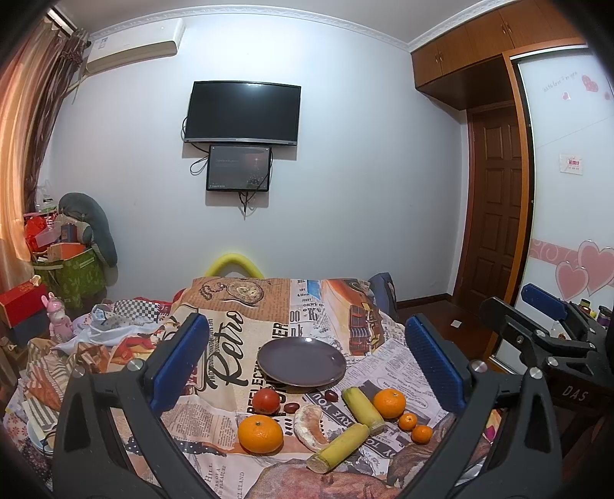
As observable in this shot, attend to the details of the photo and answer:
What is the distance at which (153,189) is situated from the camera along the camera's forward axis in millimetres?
1267

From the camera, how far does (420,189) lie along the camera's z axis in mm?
1821

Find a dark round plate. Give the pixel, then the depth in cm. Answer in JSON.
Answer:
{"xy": [301, 361], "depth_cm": 48.8}

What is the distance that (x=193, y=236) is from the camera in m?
1.409

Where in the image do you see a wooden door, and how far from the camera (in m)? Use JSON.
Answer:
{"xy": [495, 214], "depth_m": 1.599}

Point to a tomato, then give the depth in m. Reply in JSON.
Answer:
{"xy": [266, 400], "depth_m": 0.330}

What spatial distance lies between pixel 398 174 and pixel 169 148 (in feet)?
5.533

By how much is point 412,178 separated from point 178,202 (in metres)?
1.781

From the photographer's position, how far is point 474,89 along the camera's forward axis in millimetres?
1266

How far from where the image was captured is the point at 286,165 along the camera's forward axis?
1490 mm

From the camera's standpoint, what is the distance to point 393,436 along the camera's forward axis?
28.0 cm

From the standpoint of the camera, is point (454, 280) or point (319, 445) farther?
point (454, 280)

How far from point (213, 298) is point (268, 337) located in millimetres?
230

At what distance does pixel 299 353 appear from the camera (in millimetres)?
517

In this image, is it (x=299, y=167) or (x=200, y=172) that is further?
(x=299, y=167)

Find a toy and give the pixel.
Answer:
[57, 319]

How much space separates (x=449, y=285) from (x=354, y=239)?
1.325 meters

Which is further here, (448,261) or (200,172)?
(448,261)

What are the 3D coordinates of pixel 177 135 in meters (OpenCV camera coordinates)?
(-0.849, -0.725, 1.240)

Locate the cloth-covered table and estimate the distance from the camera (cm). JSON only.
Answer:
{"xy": [246, 307], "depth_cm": 69.1}

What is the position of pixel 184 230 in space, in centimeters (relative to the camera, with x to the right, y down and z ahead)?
(-79.9, -10.4, 138.6)

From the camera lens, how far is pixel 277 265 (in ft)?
5.287
